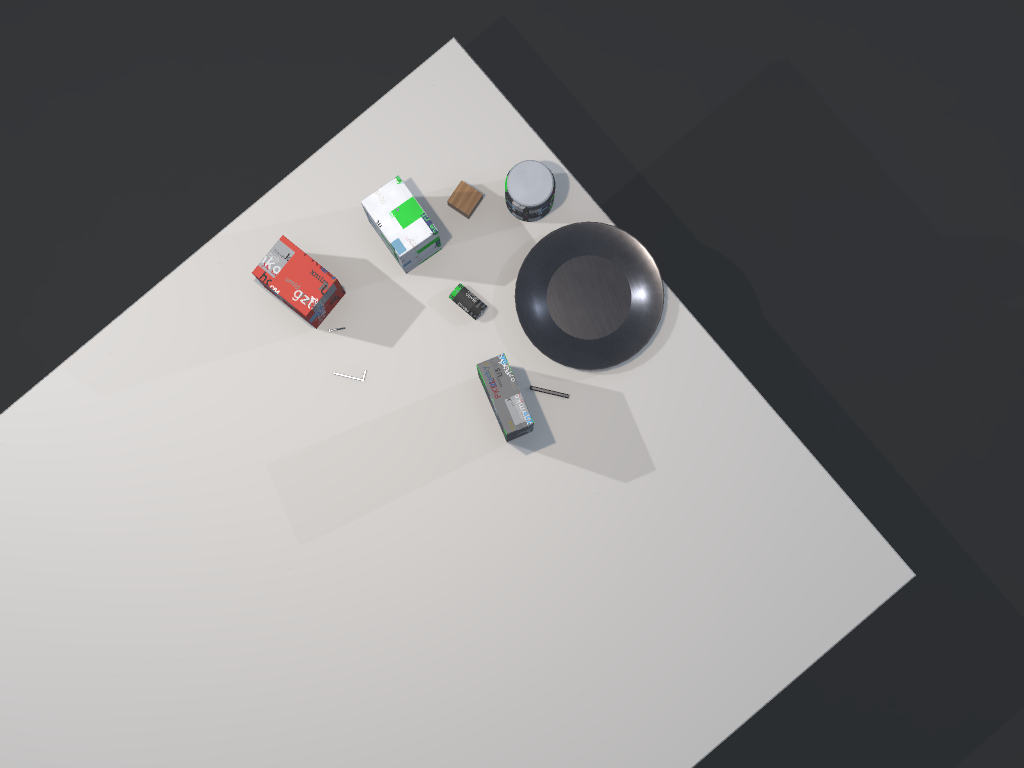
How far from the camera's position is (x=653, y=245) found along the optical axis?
3.880m

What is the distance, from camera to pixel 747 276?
3876 mm

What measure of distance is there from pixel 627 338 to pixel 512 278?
0.183 meters

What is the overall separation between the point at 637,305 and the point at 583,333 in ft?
0.280

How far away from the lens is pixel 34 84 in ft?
12.813

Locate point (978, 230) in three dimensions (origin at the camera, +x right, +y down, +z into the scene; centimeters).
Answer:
(82.3, -27.1, 388.2)

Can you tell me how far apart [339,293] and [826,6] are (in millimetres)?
1295

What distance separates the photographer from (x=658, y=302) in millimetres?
3081

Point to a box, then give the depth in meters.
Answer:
(505, 397), 2.914 meters

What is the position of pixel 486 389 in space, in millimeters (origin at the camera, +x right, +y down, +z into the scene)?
(-34, 7, 2943)

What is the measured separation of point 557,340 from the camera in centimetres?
308.8

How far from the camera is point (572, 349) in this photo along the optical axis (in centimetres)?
308.6

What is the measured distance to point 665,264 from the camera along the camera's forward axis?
3.878 metres

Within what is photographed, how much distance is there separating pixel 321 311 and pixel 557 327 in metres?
0.333

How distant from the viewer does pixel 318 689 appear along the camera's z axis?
3.058 m

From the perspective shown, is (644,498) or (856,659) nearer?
(644,498)

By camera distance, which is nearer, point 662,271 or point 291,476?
point 291,476
